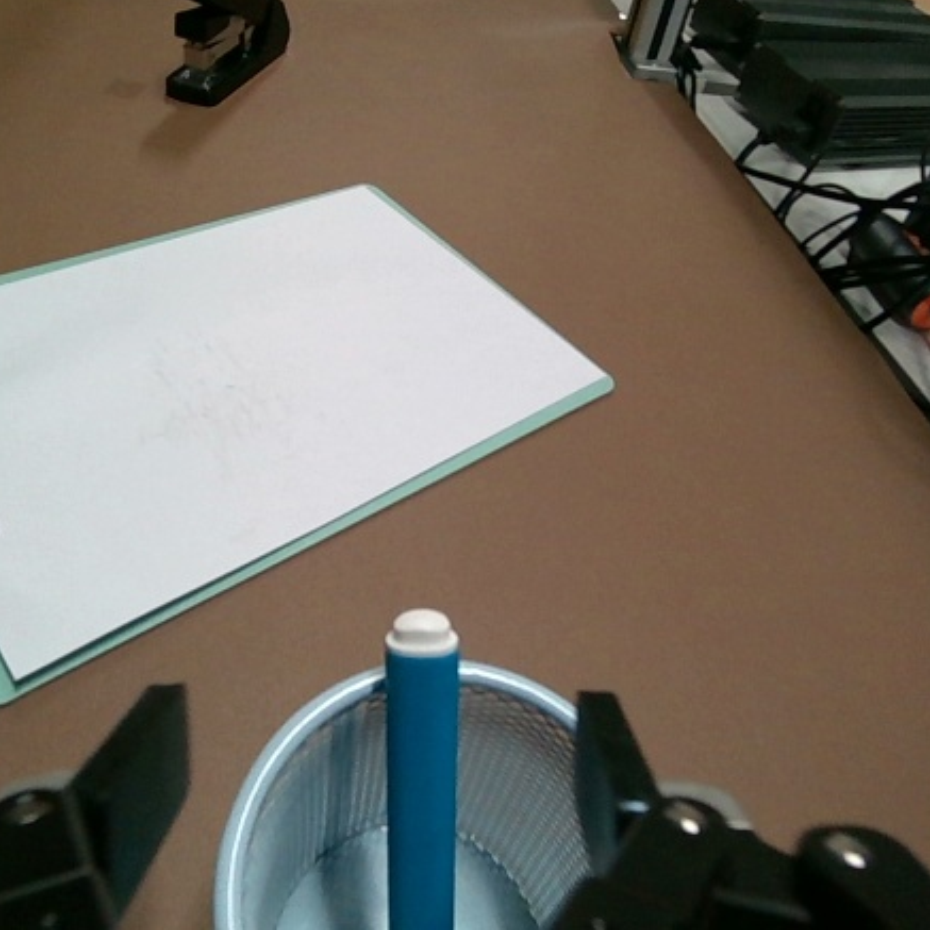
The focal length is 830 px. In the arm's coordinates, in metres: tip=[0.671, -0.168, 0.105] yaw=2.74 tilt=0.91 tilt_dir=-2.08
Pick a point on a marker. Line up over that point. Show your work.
Marker: at (422, 782)
Going straight down, the gripper lands at: (384, 737)
Error right in the image: about 0.008 m
Error up in the image: about -0.006 m
Image right, in the arm's axes = (cos(yaw), sin(yaw)) = (cos(2.74), sin(2.74)) = (-0.920, 0.391)
Image up, in the arm's axes = (-sin(yaw), cos(yaw)) = (-0.391, -0.920)
Move = error right * image right + error up * image up = 0.008 * (-0.920, 0.391) + (-0.006) * (-0.391, -0.920) = (-0.005, 0.009) m
Target = tip + move = (0.671, -0.168) + (-0.005, 0.009) = (0.666, -0.159) m
Distance to move = sqrt((-0.005)^2 + 0.009^2) = 0.010 m
Lined up before the move (within 0.02 m)? 0.010 < 0.02, so yes
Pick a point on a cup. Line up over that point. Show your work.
Cup: at (286, 790)
Going straight down, the gripper lands at: (384, 737)
Error right in the image: about -0.020 m
Error up in the image: about -0.003 m
Image right, in the arm's axes = (cos(yaw), sin(yaw)) = (cos(2.74), sin(2.74)) = (-0.920, 0.391)
Image up, in the arm's axes = (-sin(yaw), cos(yaw)) = (-0.391, -0.920)
Move = error right * image right + error up * image up = -0.020 * (-0.920, 0.391) + (-0.003) * (-0.391, -0.920) = (0.020, -0.005) m
Target = tip + move = (0.671, -0.168) + (0.020, -0.005) = (0.691, -0.173) m
Distance to move = sqrt(0.020^2 + (-0.005)^2) = 0.021 m
Lined up before the move (within 0.02 m)? 0.021 >= 0.02, so no
